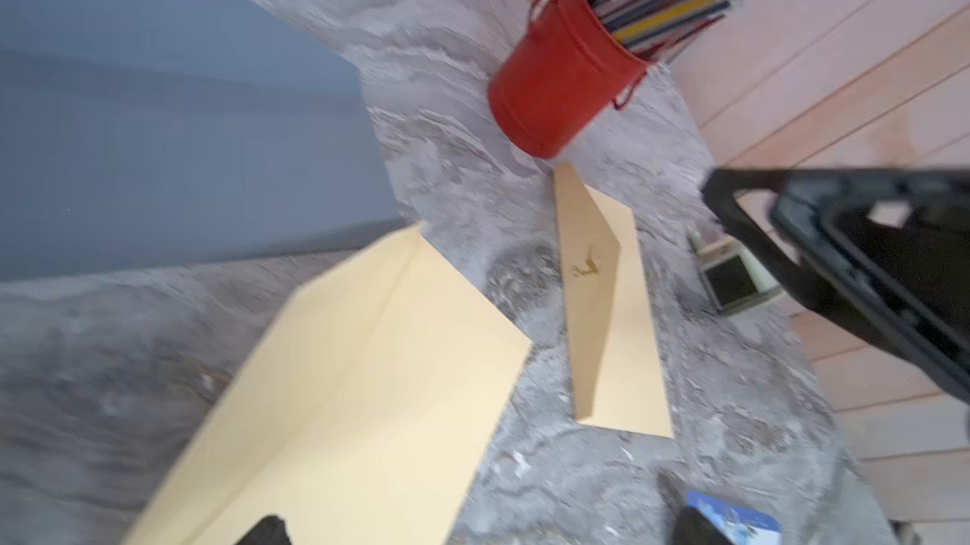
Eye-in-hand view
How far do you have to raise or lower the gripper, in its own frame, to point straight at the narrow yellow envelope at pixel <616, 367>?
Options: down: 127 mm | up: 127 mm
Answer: down: 127 mm
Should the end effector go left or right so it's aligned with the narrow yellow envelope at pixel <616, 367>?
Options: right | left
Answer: right
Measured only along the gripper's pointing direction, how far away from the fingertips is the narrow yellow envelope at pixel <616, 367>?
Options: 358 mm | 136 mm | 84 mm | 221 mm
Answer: 221 mm
